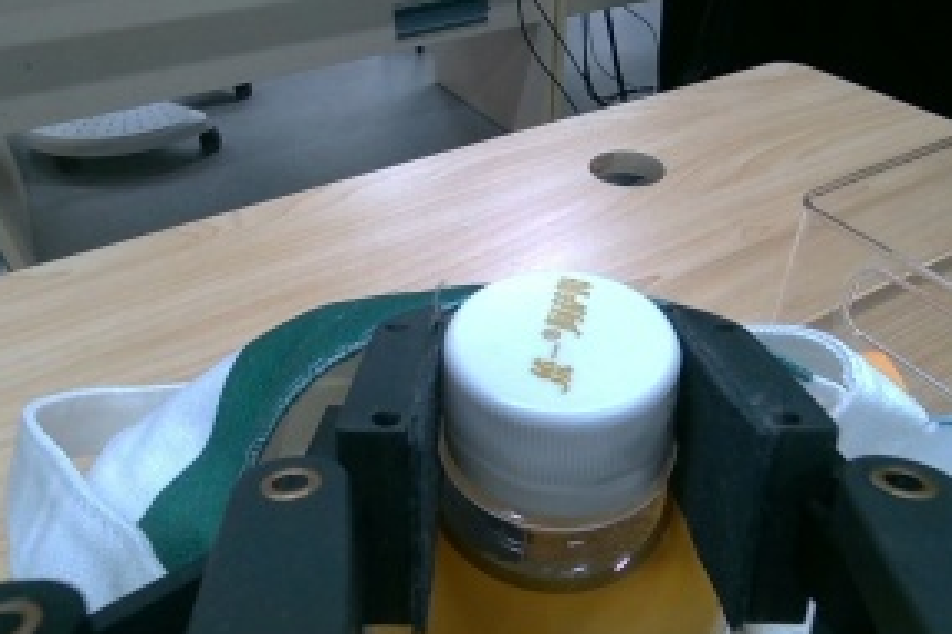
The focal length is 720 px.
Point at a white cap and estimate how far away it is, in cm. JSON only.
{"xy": [562, 353], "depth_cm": 8.9}
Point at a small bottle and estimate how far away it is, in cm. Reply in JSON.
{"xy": [575, 629], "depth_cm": 8.5}
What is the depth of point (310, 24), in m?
1.35
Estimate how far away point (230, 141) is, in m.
1.86
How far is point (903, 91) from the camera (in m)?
1.32
